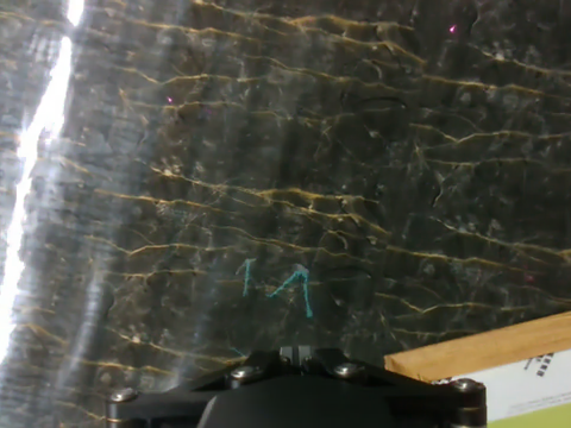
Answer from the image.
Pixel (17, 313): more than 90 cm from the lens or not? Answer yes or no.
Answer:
no
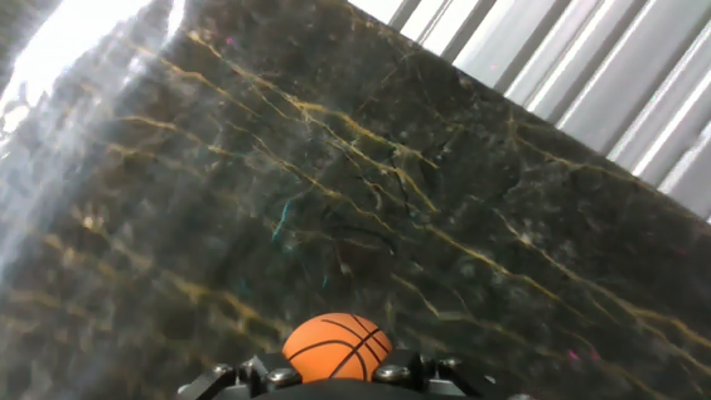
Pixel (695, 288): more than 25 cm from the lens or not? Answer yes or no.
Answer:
yes
